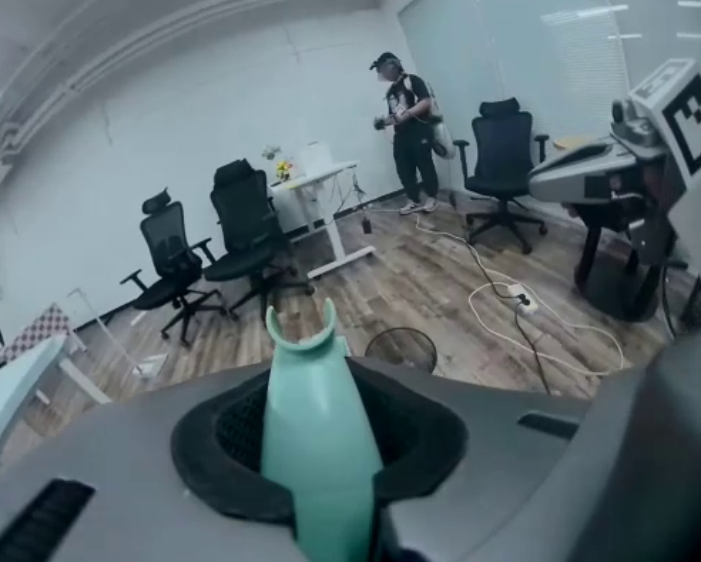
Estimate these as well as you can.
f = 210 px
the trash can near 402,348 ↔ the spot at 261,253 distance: 0.93 meters
